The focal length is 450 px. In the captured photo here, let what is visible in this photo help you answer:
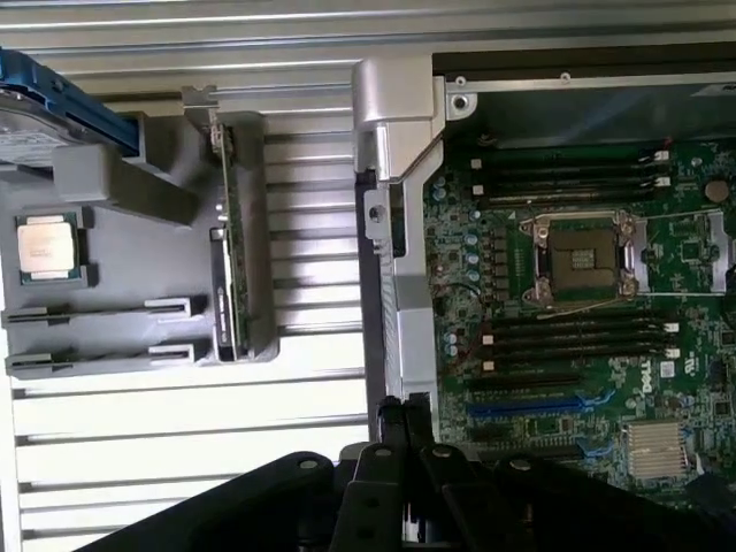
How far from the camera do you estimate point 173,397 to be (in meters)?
0.376

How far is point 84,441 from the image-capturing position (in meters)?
0.376

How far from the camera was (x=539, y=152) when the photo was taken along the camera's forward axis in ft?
1.184

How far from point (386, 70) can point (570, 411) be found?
0.302m

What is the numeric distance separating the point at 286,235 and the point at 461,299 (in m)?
0.153

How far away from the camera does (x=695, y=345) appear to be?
1.207ft

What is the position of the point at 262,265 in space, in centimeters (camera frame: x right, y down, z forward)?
(-8.6, -1.3, 37.2)

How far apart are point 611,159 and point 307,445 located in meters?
0.341

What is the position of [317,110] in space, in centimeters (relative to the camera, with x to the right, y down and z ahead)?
(-4.1, -14.1, 37.3)

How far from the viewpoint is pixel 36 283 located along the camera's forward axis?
0.355m

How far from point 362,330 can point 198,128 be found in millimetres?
194

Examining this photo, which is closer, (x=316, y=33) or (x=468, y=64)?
(x=468, y=64)

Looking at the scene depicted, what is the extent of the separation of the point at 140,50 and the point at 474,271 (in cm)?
32.8

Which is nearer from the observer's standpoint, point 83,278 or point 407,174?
point 407,174

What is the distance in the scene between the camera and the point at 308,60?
37.2cm

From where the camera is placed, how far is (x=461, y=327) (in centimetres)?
36.4

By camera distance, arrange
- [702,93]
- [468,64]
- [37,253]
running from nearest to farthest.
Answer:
[468,64] → [702,93] → [37,253]

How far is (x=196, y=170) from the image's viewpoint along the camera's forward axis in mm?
366

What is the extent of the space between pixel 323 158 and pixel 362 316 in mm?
135

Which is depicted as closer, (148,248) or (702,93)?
(702,93)

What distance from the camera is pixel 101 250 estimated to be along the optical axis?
365 mm

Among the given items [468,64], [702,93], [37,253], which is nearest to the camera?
[468,64]

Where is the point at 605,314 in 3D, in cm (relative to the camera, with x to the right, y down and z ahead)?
(19.3, 2.7, 36.4)
